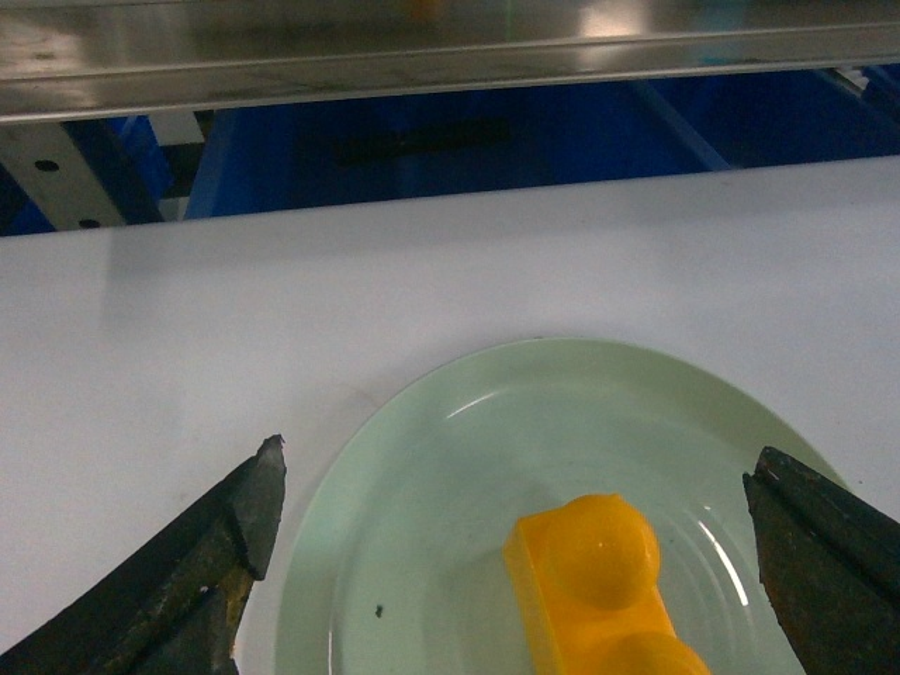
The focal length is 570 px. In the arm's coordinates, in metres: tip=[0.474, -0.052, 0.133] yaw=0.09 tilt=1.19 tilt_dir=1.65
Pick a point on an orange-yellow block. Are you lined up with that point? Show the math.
Orange-yellow block: at (582, 558)
Going straight down, the gripper lands at: (491, 607)
Offset right in the image ≈ 0.019 m
Offset up in the image ≈ -0.002 m
Image right, in the arm's axes = (cos(yaw), sin(yaw)) = (cos(0.09), sin(0.09)) = (0.996, 0.090)
Image up, in the arm's axes = (-sin(yaw), cos(yaw)) = (-0.090, 0.996)
Move = offset right × image right + offset up × image up = 0.019 × (0.996, 0.090) + (-0.002) × (-0.090, 0.996) = (0.019, 0.000) m
Goal = tip + move = (0.474, -0.052) + (0.019, 0.000) = (0.493, -0.052) m
Distance to move = √(0.019² + 0.000²) = 0.019 m
Lined up (within 0.02 m)? 0.019 < 0.02, so yes
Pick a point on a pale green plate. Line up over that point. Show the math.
Pale green plate: at (521, 428)
Going straight down, the gripper lands at: (491, 607)
Offset right in the image ≈ 0.013 m
Offset up in the image ≈ 0.059 m
Image right, in the arm's axes = (cos(yaw), sin(yaw)) = (cos(0.09), sin(0.09)) = (0.996, 0.090)
Image up, in the arm's axes = (-sin(yaw), cos(yaw)) = (-0.090, 0.996)
Move = offset right × image right + offset up × image up = 0.013 × (0.996, 0.090) + 0.059 × (-0.090, 0.996) = (0.008, 0.060) m
Goal = tip + move = (0.474, -0.052) + (0.008, 0.060) = (0.482, 0.008) m
Distance to move = √(0.008² + 0.060²) = 0.061 m
Lined up already (within 0.02 m)? 0.061 ≥ 0.02, so no
